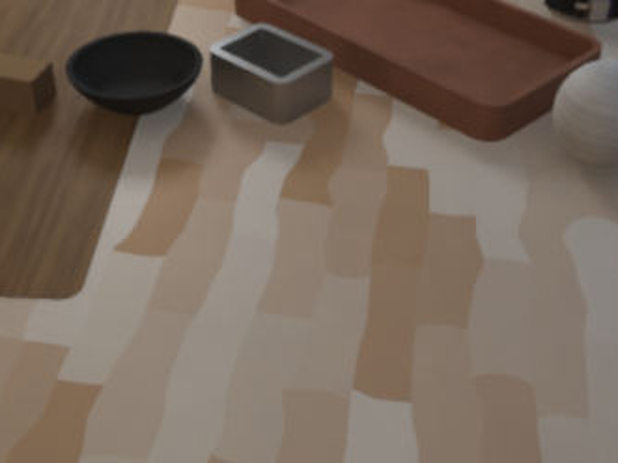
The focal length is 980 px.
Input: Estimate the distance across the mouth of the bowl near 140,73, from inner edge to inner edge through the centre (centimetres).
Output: 9
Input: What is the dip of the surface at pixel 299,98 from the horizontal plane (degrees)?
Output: 90
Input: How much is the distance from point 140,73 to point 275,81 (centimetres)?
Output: 11
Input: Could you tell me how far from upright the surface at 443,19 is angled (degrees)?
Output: 89
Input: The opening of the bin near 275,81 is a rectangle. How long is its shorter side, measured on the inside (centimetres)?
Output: 4
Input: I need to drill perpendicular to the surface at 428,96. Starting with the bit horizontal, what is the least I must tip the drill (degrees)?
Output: 0
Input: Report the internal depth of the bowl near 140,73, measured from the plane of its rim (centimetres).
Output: 2
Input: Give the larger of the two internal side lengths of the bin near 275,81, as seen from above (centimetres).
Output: 6
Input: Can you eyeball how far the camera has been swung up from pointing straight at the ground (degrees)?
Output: 51
